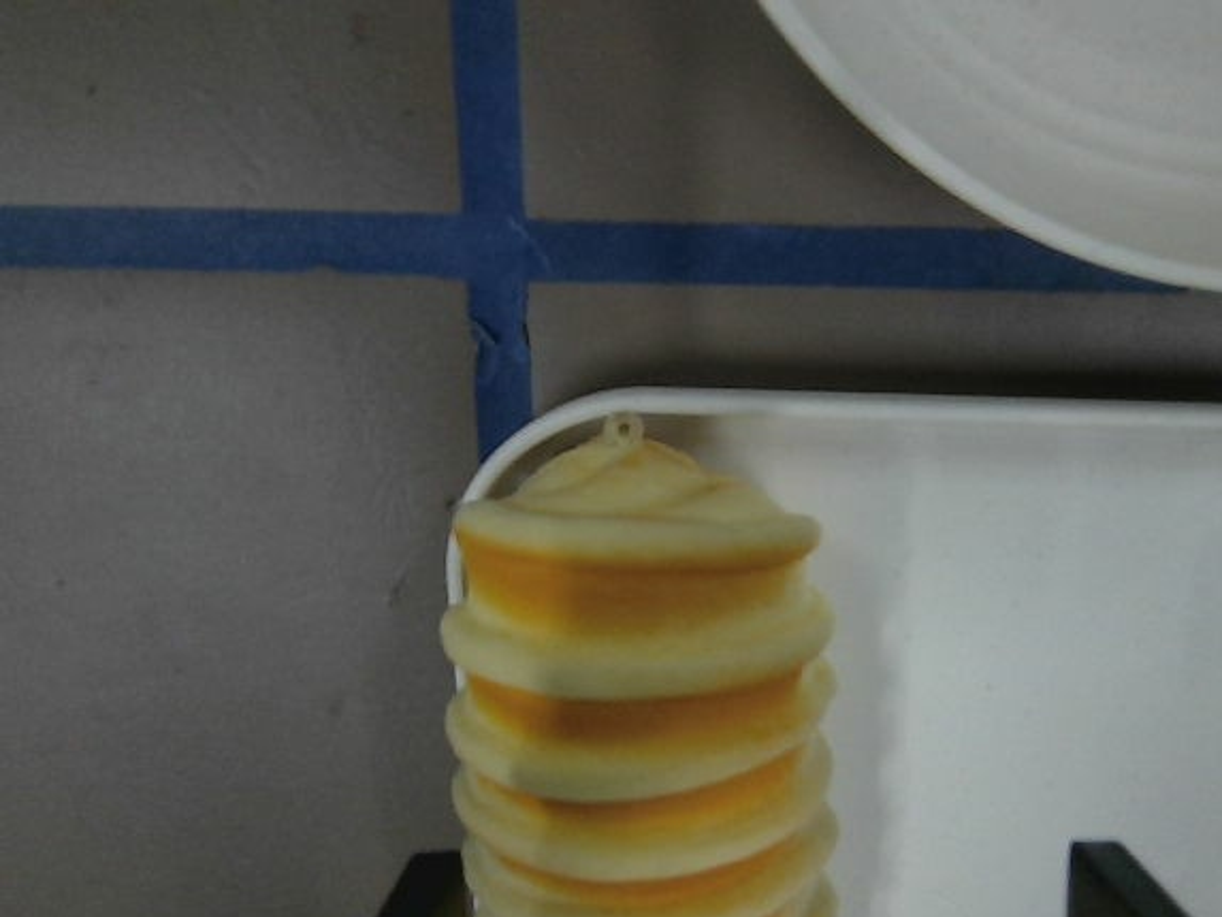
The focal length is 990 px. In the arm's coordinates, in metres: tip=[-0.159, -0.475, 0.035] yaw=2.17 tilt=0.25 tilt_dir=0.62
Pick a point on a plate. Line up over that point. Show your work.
Plate: pixel (1167, 139)
Where the gripper would land: (759, 864)
Offset right in the picture ≈ 0.063 m
Offset up in the picture ≈ 0.110 m
Picture right, in the arm's axes = (cos(yaw), sin(yaw)) = (cos(2.17), sin(2.17)) = (-0.564, 0.826)
Picture up, in the arm's axes = (-sin(yaw), cos(yaw)) = (-0.826, -0.564)
Move = offset right × picture right + offset up × picture up = 0.063 × (-0.564, 0.826) + 0.110 × (-0.826, -0.564) = (-0.126, -0.010) m
Target = tip + move = (-0.159, -0.475) + (-0.126, -0.010) = (-0.285, -0.485) m
Distance to move = √((-0.126)² + (-0.010)²) = 0.126 m
Lined up to begin with (within 0.02 m)? 0.126 ≥ 0.02, so no
